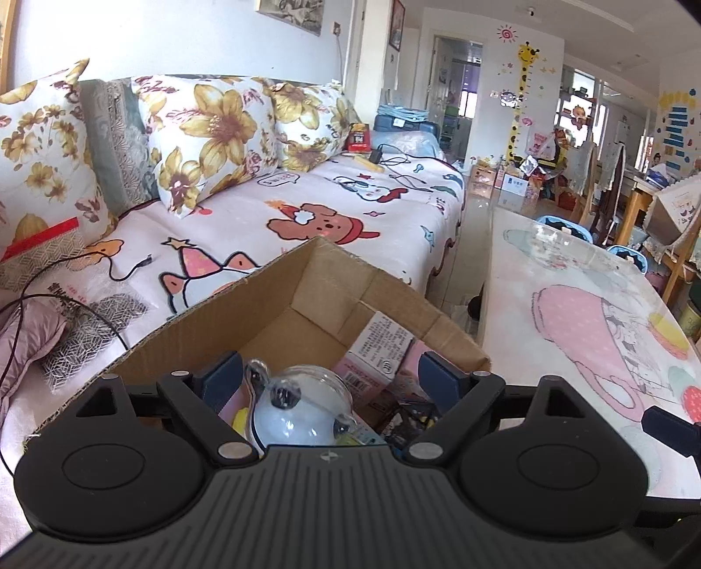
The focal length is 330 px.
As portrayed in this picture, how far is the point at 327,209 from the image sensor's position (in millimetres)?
864

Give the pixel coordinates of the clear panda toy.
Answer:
[298, 412]

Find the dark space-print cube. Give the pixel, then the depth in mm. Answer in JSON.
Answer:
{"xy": [412, 420], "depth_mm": 221}

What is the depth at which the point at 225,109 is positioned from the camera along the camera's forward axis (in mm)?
685

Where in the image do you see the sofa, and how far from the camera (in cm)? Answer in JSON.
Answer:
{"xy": [306, 210], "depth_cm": 83.1}

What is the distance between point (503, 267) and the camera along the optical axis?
1.630 feet

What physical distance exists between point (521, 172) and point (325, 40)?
270.9cm

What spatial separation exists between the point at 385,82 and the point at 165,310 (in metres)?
2.669

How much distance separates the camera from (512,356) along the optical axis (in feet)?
1.012

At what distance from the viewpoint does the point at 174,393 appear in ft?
0.261

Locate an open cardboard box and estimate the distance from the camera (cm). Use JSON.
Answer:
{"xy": [342, 280], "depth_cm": 28.8}

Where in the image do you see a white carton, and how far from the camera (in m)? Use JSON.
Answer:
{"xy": [376, 345], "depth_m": 0.246}

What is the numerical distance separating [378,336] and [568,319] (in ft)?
1.083

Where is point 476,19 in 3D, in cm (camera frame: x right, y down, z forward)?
(163.8, -294.1, 254.6)

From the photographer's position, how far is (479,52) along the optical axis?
312.9 centimetres

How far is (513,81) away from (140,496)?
13.378 feet

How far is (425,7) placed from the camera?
104.91 inches

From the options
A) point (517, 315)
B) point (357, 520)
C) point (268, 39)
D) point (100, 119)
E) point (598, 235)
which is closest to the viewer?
point (357, 520)

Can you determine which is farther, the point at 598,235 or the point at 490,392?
the point at 598,235

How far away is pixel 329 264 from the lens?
0.287m

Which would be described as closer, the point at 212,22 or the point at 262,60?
the point at 212,22

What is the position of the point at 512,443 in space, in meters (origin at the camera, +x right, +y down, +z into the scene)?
(0.039, 0.036, 0.056)
